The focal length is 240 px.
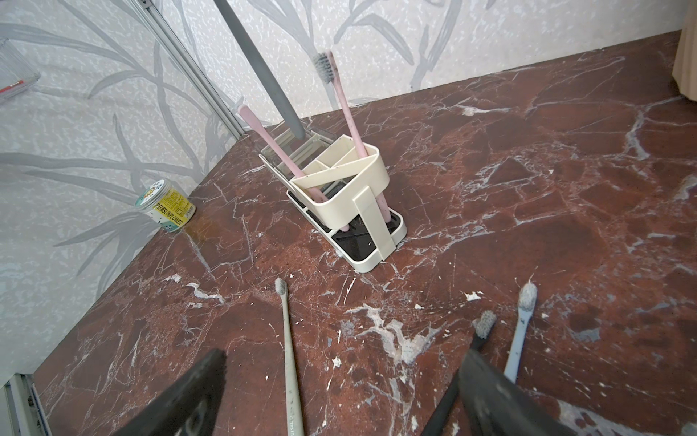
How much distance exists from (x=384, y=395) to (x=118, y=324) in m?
0.49

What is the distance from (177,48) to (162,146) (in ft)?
0.84

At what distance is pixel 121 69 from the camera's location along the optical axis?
1.946 feet

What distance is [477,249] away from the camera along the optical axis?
0.25m

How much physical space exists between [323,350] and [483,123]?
0.36 m

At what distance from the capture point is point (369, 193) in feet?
0.76

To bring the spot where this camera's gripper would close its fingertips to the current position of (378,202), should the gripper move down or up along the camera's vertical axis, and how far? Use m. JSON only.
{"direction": "up", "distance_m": 0.068}

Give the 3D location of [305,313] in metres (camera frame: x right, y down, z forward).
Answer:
(-0.042, 0.104, 0.293)

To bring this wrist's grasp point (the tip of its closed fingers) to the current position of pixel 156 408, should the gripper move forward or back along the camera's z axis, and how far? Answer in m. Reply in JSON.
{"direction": "back", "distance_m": 0.029}

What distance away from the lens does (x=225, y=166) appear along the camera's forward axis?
692 millimetres

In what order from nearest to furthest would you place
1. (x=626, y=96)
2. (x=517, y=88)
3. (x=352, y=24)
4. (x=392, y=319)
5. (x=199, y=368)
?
1. (x=199, y=368)
2. (x=392, y=319)
3. (x=626, y=96)
4. (x=517, y=88)
5. (x=352, y=24)

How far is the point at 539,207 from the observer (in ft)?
0.83

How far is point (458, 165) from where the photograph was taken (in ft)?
1.10

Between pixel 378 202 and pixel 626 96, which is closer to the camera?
pixel 378 202

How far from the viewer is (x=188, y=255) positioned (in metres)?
0.49

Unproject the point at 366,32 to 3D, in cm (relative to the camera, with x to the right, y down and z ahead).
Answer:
(5.4, -34.5, 48.7)

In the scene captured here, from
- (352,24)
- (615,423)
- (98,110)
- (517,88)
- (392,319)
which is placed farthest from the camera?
(98,110)

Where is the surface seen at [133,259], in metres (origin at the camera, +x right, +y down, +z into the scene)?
(-0.530, 0.096, 0.628)

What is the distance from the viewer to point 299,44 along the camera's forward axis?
0.56m

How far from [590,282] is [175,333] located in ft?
1.60

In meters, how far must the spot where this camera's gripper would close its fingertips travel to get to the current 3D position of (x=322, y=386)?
0.17

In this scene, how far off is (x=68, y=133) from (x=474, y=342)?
0.82m

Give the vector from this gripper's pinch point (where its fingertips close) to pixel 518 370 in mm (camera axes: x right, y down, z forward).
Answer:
(134, 55, 89)

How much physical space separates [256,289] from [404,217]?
0.742 ft

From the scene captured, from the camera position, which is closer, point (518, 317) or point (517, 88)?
point (518, 317)

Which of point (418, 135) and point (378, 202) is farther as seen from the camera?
point (418, 135)

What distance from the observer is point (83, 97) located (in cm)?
54.4
